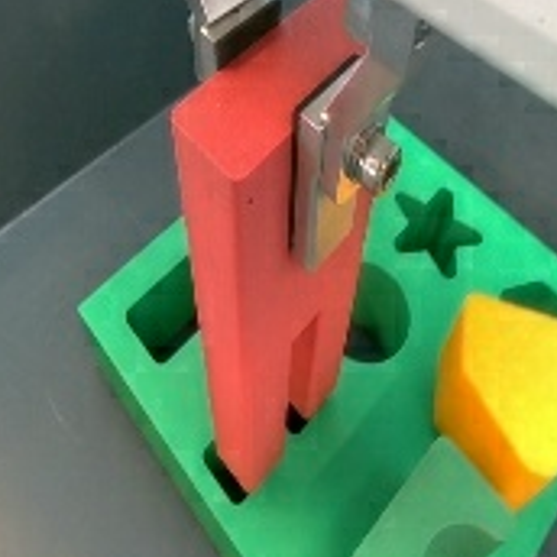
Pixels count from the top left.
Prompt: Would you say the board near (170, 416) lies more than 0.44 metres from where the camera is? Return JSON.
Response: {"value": false}

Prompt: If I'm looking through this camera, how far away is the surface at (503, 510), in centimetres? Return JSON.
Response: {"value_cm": 19.0}

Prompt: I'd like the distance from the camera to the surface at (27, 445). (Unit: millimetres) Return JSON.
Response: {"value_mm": 290}

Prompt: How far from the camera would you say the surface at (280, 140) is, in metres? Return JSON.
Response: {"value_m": 0.116}

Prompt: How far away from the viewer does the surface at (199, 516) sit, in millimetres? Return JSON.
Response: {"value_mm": 263}

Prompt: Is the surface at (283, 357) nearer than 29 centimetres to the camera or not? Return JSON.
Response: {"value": true}

